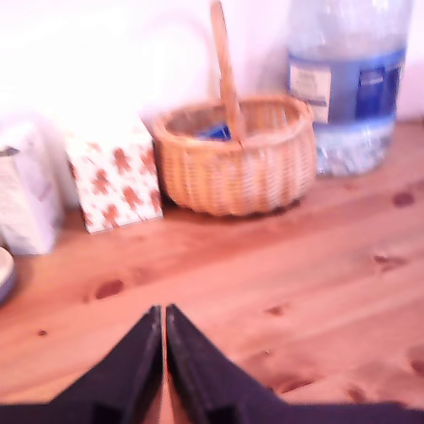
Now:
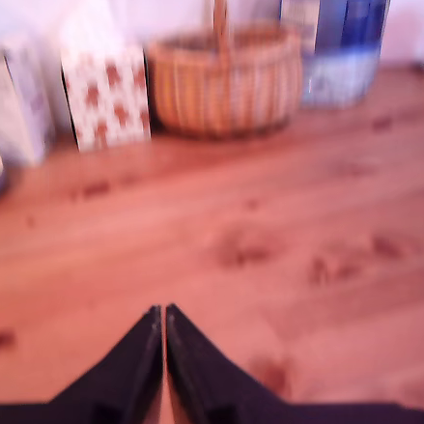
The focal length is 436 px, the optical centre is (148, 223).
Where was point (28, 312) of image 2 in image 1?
out of view
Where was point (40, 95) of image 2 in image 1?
[47, 183]
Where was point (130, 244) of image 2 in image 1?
hidden
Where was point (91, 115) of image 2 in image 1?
[100, 200]
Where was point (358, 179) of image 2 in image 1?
[387, 268]
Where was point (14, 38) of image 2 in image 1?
[19, 128]
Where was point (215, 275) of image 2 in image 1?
hidden
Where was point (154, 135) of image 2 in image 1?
[166, 213]
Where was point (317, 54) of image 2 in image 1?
[331, 124]
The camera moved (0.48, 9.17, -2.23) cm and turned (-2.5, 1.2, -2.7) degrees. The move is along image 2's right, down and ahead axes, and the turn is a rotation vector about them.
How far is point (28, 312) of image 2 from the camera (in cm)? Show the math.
Same point in image 1: out of view, so can't triangulate
Estimated depth ~ 38.7 cm
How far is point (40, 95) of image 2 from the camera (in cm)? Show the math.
Same point in image 1: (47, 183)
Lens distortion: small
With the camera's turn undone = (47, 183) rotated by (2.5, -1.2, 2.7) degrees = (39, 158)
Disparity in y = 158 - 95 = 63 px
Pixels from centre = 158 - 223 = -65 px
Depth = (focal length * move down - pixels from centre * move ahead) / disparity = (436 * 9.17 - (-65) * (-2.23)) / 63 = (3998.12 - 144.95) / 63 = 3853.17 / 63 = 61.2 cm
